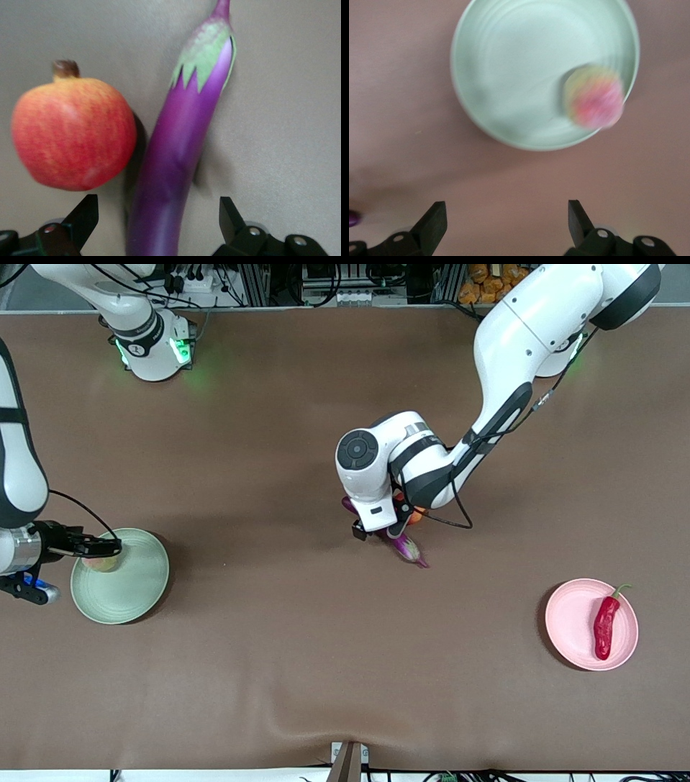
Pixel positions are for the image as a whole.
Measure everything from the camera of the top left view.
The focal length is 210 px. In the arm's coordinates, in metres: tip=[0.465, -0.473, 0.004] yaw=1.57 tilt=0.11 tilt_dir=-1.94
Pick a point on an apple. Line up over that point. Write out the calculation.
Apple: at (72, 133)
Going straight down, the gripper lands at: (159, 208)
Error right in the picture: about -0.035 m
Error up in the picture: about 0.063 m
Picture right, in the arm's axes = (cos(yaw), sin(yaw)) = (cos(1.57), sin(1.57)) = (0.001, 1.000)
Picture up, in the arm's axes = (-sin(yaw), cos(yaw)) = (-1.000, 0.001)
Move = error right * picture right + error up * picture up = -0.035 * (0.001, 1.000) + 0.063 * (-1.000, 0.001) = (-0.063, -0.035) m
Target = tip + move = (0.465, -0.473) + (-0.063, -0.035) = (0.402, -0.508) m
Length of the move = sqrt((-0.063)^2 + (-0.035)^2) = 0.072 m
Lined up to begin with (within 0.02 m)? 0.072 >= 0.02, so no
